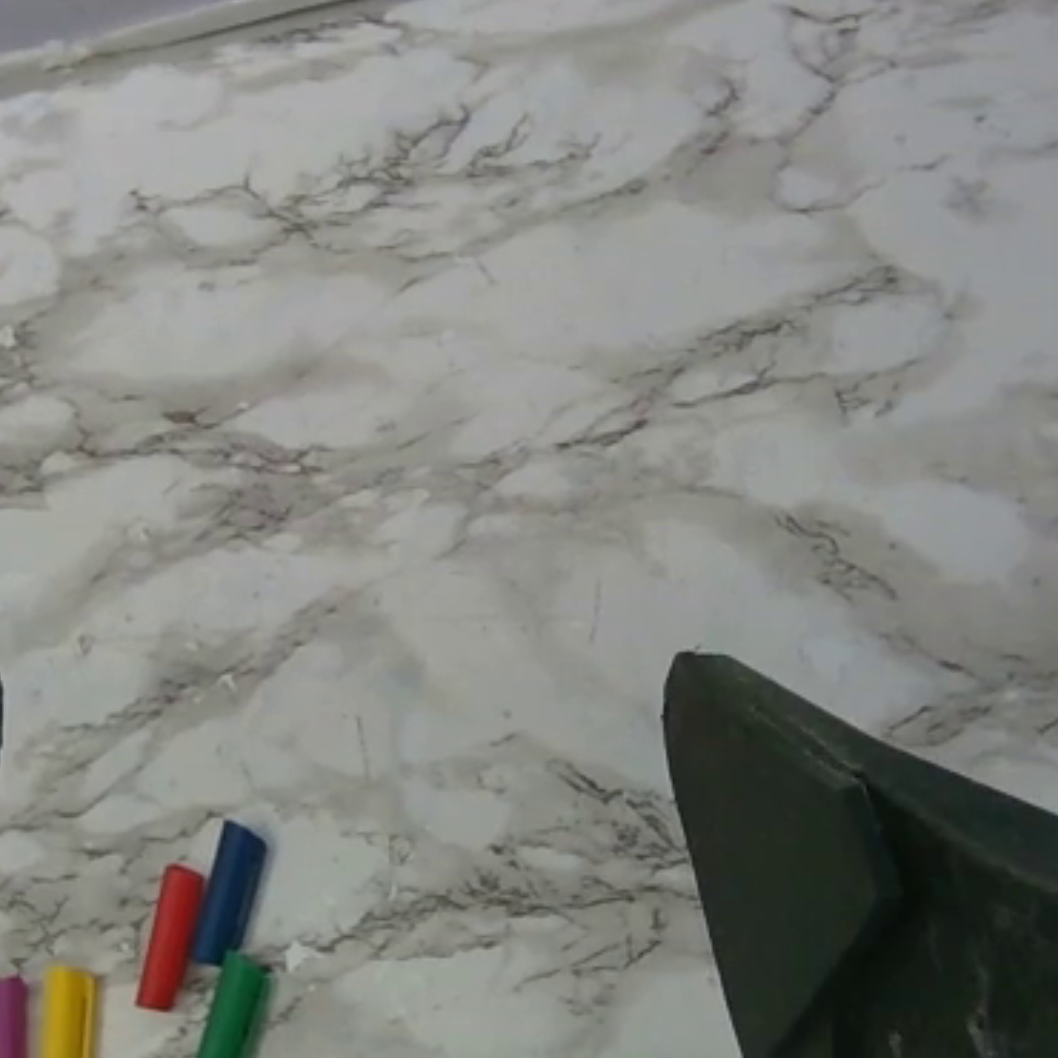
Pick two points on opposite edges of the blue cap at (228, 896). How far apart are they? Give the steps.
Actual size: about 3.9 cm
Endpoints: (211, 962), (247, 830)
Apparent size = sqrt((247 - 211)^2 + (962 - 830)^2) = 137 px
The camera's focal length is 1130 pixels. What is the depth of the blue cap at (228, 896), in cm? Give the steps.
Distance = focal length * actual size / apparent size = 1130 * 3.9 / 137 = 32.2 cm
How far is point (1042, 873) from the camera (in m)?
0.074
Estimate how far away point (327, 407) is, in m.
0.410
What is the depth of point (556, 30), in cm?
46.0
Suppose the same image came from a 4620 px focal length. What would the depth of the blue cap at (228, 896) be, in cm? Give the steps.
Distance = focal length * actual size / apparent size = 4620 * 3.9 / 137 = 131.5 cm
